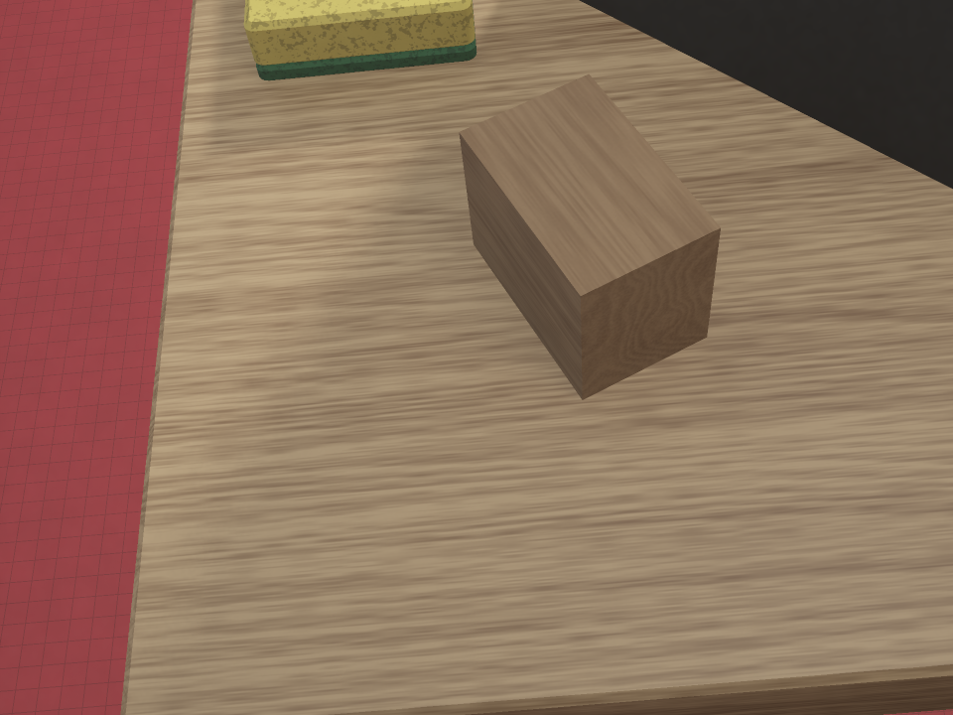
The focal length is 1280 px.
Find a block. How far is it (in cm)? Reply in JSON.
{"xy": [590, 233], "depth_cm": 31.7}
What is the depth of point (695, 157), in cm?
39.1
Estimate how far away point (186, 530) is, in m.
0.334
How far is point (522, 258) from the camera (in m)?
0.338
